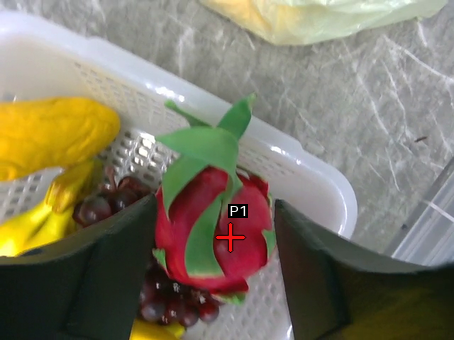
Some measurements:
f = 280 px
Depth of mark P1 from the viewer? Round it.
7in
